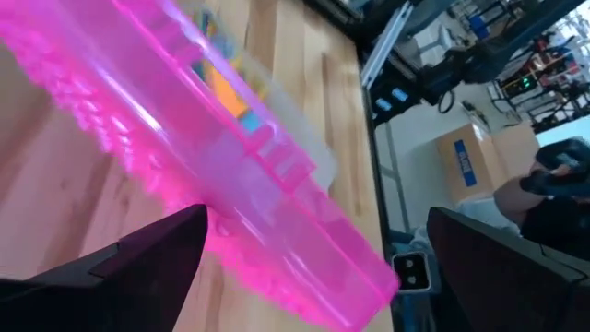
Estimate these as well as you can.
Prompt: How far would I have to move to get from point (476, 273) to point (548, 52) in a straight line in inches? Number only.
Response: 246.4

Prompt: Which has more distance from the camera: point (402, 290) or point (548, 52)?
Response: point (548, 52)

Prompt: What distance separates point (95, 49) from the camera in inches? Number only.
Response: 4.1

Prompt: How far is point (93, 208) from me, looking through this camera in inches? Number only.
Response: 7.7

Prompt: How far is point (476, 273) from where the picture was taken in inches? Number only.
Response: 3.3

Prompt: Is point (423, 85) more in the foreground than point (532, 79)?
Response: Yes.

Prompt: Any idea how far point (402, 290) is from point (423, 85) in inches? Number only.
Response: 20.2

